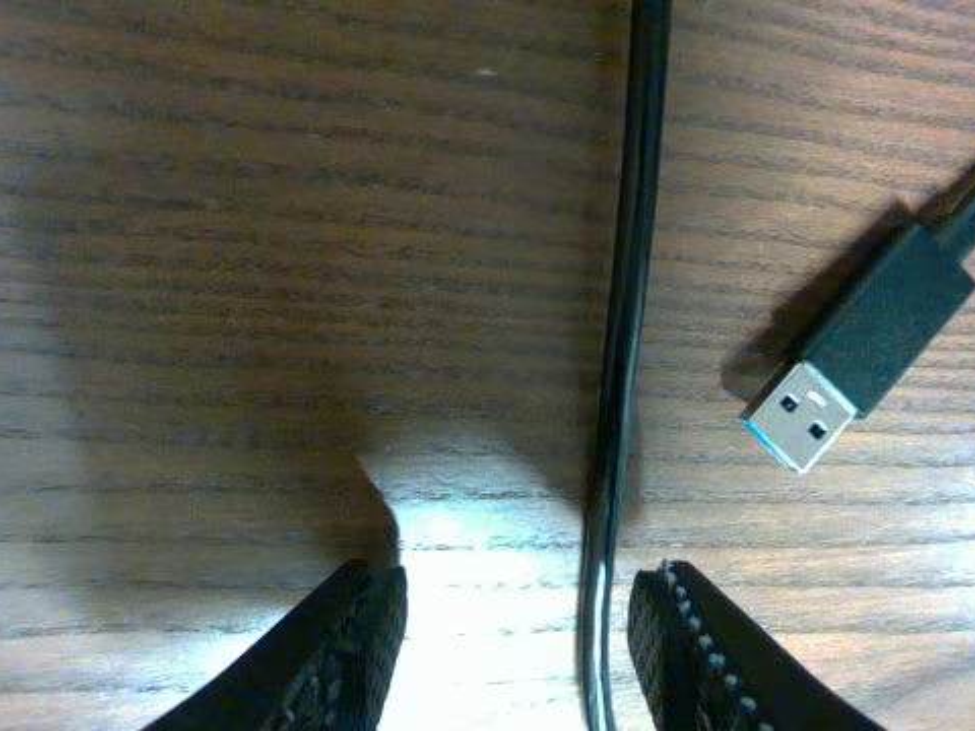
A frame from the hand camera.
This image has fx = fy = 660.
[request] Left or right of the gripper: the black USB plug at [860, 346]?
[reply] Right.
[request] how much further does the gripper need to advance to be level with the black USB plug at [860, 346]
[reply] 1.8 cm.
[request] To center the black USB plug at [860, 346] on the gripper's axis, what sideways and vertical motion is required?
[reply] Right 5.1 cm / up 3.2 cm.
